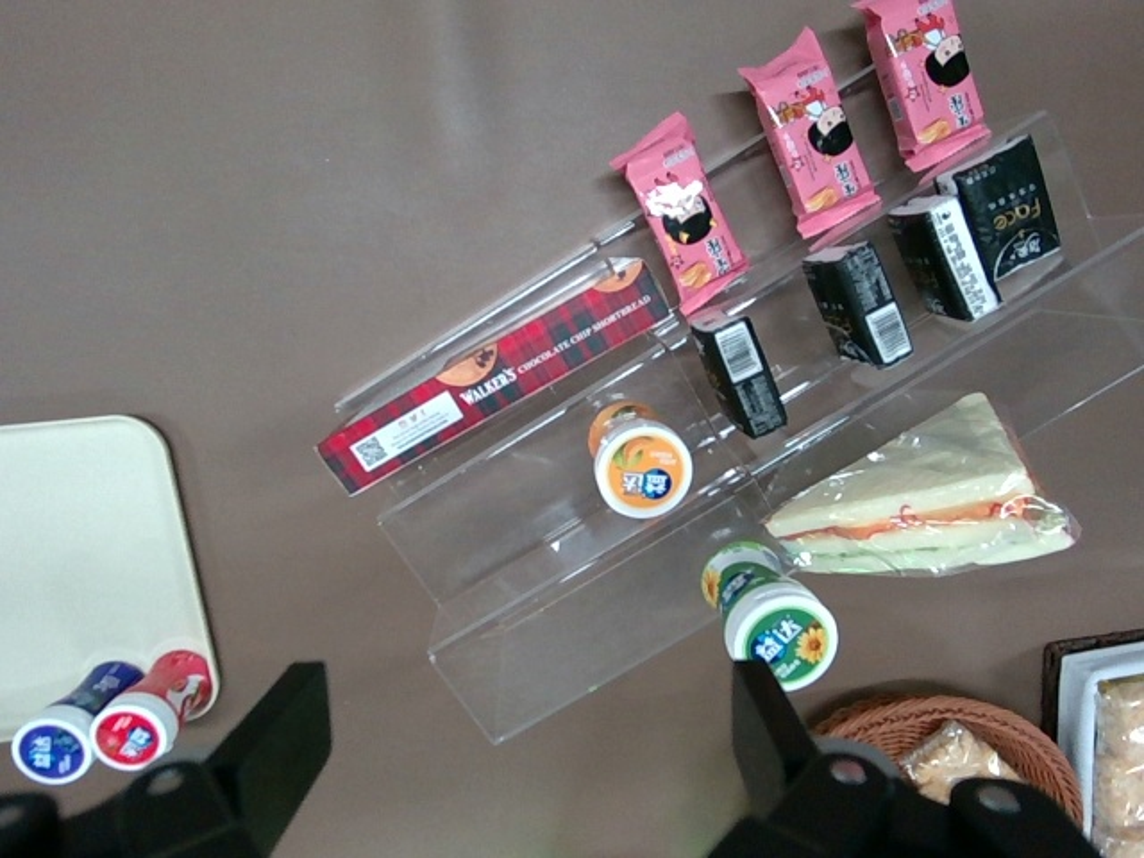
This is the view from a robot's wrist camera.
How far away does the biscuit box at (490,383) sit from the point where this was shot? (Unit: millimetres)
434 mm
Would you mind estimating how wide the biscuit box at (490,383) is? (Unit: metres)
0.039 m
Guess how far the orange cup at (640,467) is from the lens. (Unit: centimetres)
38.9 cm
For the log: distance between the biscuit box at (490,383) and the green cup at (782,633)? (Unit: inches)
8.8 in
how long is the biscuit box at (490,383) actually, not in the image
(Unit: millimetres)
235 mm
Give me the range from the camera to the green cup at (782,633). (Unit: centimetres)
34.9 cm
